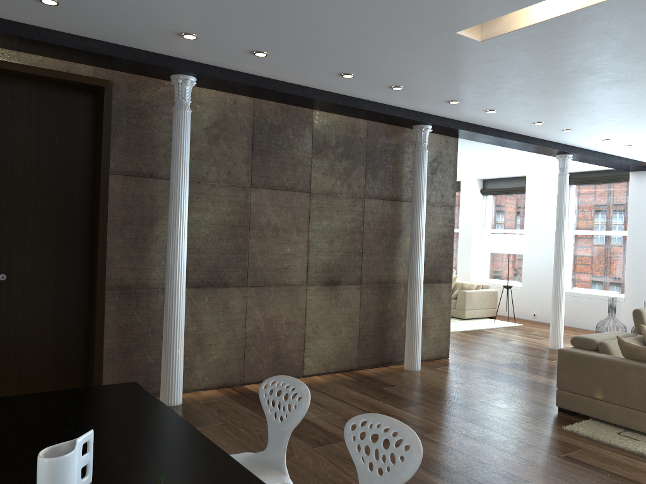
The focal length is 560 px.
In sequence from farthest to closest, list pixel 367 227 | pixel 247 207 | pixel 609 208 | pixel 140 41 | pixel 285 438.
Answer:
pixel 609 208 → pixel 367 227 → pixel 247 207 → pixel 140 41 → pixel 285 438

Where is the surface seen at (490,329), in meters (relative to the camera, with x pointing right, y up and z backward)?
(2.98, -1.56, -9.95)

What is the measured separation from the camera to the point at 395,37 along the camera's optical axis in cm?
404

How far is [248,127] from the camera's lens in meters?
5.59

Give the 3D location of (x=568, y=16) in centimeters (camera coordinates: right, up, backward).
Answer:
(156, 143, -356)

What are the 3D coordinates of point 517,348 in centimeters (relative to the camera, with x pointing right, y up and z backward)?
(287, -158, -824)

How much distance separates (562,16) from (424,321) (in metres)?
4.29

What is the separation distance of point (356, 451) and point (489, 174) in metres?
10.4

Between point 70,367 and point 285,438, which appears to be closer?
point 285,438

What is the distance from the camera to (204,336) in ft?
17.7

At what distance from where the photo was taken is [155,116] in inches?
199

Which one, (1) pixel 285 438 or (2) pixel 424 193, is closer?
(1) pixel 285 438

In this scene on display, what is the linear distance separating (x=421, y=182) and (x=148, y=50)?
339 cm

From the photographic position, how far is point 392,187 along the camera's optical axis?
6706mm

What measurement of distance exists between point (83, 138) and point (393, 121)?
3309mm

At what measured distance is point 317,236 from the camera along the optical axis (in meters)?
6.10

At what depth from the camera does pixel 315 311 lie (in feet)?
20.1

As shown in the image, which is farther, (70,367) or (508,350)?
(508,350)

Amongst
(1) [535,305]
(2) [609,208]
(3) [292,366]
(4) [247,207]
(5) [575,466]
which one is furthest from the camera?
(1) [535,305]

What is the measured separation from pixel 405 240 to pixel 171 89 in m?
3.27

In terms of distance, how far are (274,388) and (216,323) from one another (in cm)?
281

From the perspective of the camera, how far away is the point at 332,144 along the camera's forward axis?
6.18 metres

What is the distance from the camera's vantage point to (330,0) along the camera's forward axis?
3.46 metres
